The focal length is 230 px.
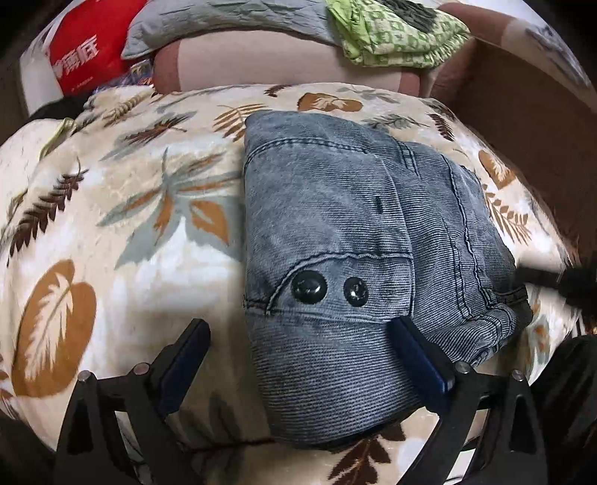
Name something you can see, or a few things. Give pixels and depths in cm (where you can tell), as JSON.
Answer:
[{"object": "pink cushion", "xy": [261, 63], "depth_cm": 42.0}, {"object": "red bag", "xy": [89, 49]}, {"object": "green patterned cloth", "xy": [395, 37]}, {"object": "brown board", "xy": [522, 111]}, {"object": "leaf-patterned blanket", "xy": [130, 261], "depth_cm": 13.7}, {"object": "blue-grey jeans", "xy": [335, 223], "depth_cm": 11.2}]

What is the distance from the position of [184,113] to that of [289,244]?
0.355 meters

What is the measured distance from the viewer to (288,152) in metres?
0.132

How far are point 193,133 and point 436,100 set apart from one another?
71.1 cm

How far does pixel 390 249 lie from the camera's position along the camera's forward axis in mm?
112

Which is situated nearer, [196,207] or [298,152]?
[298,152]

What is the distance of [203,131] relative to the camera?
25.1 centimetres

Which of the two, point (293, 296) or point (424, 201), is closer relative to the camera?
point (293, 296)

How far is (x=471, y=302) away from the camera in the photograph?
11.4 cm

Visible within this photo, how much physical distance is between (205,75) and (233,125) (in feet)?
1.162

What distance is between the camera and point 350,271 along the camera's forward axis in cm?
10.3

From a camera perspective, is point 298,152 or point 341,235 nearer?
point 341,235

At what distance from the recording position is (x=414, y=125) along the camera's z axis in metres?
0.308

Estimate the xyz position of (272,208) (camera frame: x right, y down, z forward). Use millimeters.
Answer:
(-13, -25, 116)

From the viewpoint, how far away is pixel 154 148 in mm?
221

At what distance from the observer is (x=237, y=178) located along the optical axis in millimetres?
200

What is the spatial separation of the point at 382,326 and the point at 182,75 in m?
0.675

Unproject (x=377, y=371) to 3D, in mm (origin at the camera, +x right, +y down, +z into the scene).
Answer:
(34, 48, 83)
